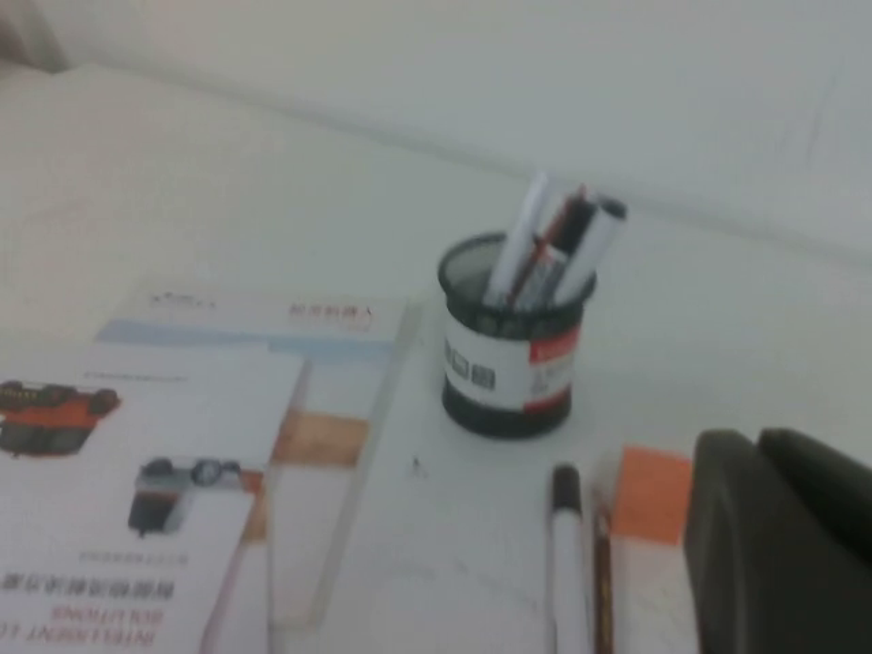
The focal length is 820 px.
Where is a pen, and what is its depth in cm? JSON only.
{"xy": [519, 239], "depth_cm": 45.5}
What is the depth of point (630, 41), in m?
0.680
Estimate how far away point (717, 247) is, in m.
0.704
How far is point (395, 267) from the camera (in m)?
0.670
